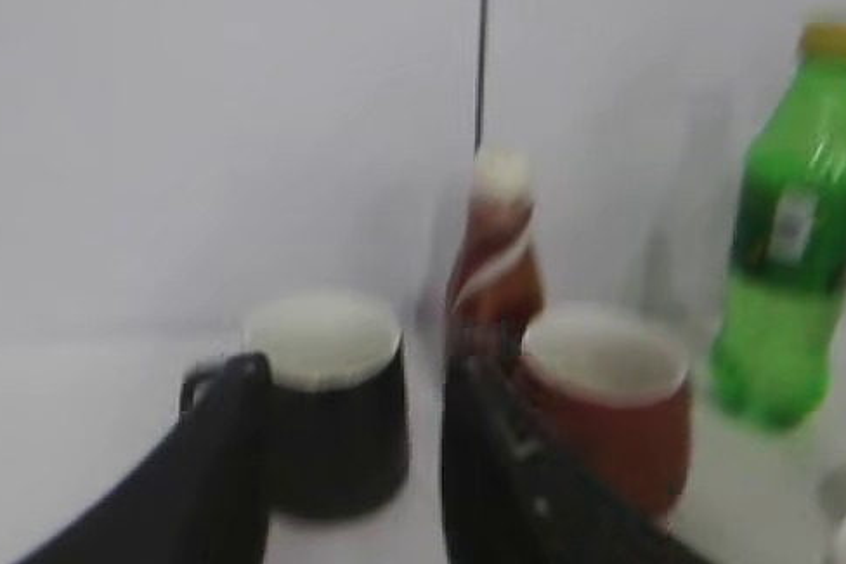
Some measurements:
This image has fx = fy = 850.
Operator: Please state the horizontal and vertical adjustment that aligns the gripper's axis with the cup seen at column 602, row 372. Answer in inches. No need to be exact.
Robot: Shift 5in to the right and 7in down.
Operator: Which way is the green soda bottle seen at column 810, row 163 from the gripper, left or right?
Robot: Right, I think.
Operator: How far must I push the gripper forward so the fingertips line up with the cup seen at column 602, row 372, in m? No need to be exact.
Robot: The cup seen at column 602, row 372: 0.28m.
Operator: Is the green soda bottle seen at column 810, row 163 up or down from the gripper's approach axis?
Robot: It's down in the gripper's frame.
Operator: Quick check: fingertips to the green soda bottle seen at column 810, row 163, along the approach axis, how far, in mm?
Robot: Approximately 312mm.
